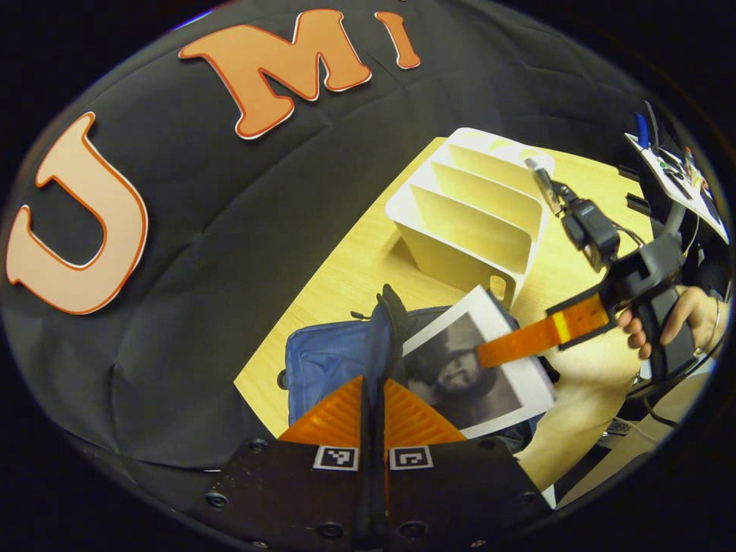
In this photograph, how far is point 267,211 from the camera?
1.418 ft

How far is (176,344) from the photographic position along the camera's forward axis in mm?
358

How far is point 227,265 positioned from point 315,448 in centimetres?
43.4

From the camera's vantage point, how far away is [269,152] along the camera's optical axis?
364 millimetres

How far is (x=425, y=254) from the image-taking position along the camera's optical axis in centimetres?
43.9

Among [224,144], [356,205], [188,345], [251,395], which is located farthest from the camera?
[356,205]

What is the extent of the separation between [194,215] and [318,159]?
28.8cm

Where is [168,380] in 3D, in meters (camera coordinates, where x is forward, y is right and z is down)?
(0.335, -0.411, 0.244)

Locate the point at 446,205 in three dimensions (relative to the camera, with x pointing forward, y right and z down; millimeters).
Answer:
(406, 141, -144)

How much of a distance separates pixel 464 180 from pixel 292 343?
48.4 cm

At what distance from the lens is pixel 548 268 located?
39.9 centimetres

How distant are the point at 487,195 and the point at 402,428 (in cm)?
47.1

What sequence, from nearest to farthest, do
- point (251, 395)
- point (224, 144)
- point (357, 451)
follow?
point (357, 451), point (224, 144), point (251, 395)

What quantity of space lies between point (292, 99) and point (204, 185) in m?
0.24

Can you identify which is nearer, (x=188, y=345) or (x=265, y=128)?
(x=265, y=128)

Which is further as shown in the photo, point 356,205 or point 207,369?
point 356,205

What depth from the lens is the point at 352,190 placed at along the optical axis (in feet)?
2.00

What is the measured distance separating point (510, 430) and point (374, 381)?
0.29 m

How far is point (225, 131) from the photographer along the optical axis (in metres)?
0.27

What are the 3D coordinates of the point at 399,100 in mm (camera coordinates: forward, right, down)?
(545, 95, -592)

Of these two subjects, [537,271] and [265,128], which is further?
[537,271]

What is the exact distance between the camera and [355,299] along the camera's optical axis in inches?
22.09

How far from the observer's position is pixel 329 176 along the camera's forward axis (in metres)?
0.52
